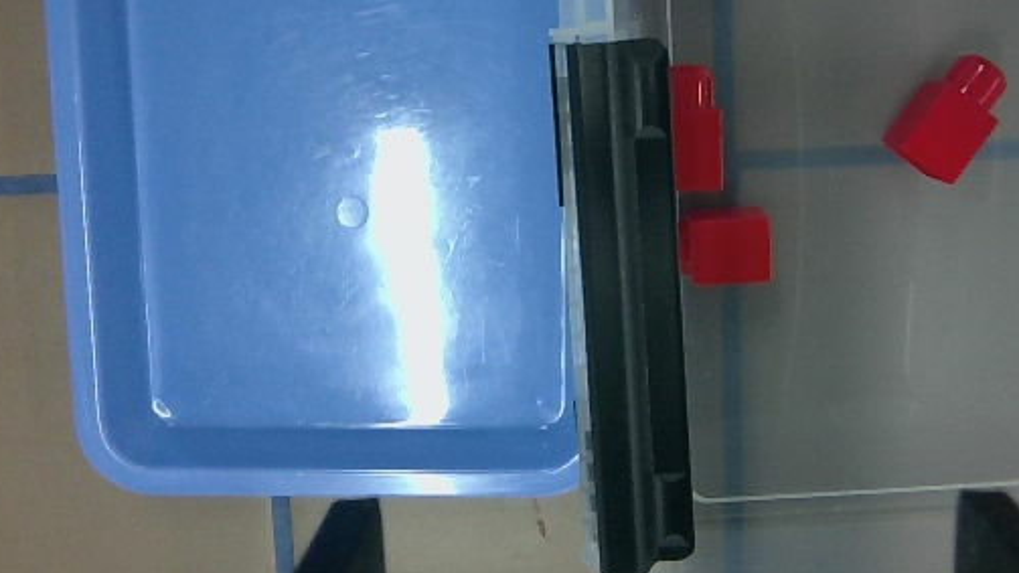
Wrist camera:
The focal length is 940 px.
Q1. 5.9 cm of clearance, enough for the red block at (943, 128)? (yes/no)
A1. yes

